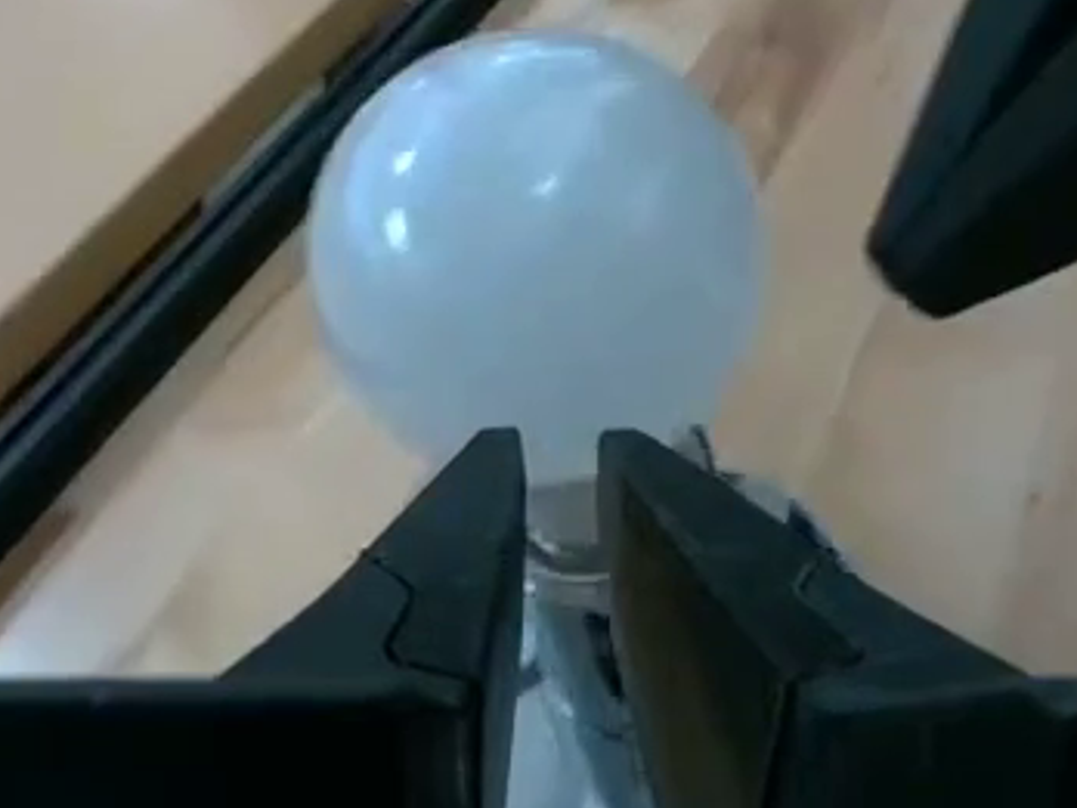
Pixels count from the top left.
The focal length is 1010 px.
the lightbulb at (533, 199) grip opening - 6cm
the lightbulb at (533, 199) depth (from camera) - 12cm
